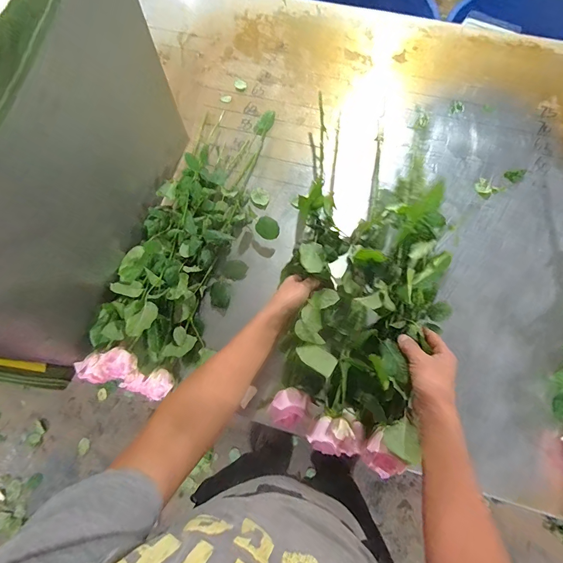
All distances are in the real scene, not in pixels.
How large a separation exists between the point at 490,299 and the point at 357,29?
27.72 inches

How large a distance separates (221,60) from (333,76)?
26.2 centimetres

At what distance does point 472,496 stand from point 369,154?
0.615 metres

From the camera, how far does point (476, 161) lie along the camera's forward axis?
0.699 metres

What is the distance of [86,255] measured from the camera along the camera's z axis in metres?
0.520

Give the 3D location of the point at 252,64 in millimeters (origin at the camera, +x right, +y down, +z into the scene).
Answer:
(-68, -503, 794)

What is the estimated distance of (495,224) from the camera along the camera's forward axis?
65.5cm

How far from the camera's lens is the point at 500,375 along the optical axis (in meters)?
0.566

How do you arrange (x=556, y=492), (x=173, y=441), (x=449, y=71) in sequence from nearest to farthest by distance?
(x=173, y=441) < (x=556, y=492) < (x=449, y=71)

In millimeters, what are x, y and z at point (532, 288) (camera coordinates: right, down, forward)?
(454, 12, 620)

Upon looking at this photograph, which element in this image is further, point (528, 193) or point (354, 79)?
point (354, 79)

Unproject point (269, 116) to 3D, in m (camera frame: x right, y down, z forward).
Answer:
(-0.027, -0.355, 0.740)

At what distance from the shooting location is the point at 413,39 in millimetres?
809

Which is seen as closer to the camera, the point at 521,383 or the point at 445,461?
the point at 445,461

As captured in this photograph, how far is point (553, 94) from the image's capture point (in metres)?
0.747

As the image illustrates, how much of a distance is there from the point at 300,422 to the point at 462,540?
0.739ft

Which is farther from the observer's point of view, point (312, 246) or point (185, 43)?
point (185, 43)

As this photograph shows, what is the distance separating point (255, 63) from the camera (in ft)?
2.621

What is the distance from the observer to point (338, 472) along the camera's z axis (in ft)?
3.995

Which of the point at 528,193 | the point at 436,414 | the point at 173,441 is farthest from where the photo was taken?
the point at 528,193

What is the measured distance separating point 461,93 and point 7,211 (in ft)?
2.783

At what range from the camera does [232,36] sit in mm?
829

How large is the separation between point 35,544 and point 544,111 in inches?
40.67
